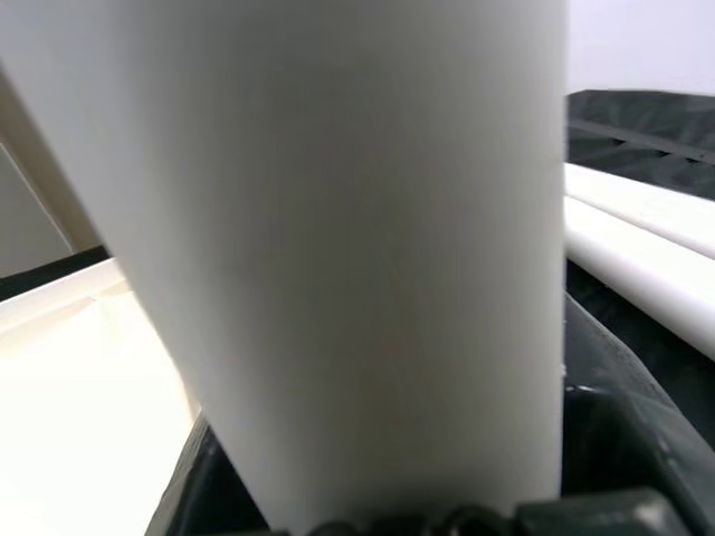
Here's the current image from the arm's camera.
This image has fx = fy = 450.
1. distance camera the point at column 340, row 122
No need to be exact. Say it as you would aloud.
five centimetres
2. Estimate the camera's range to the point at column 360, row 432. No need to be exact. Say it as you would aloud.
six centimetres
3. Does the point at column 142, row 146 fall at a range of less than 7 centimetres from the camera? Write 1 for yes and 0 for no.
1
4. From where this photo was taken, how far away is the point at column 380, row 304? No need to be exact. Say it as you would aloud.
five centimetres
